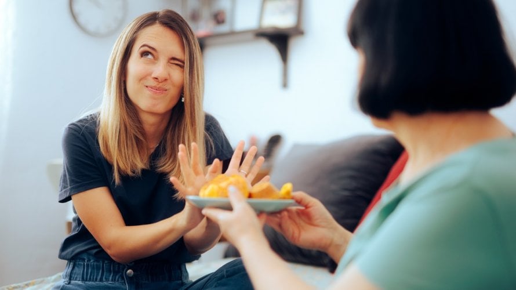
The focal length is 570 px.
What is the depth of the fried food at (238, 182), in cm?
111.4
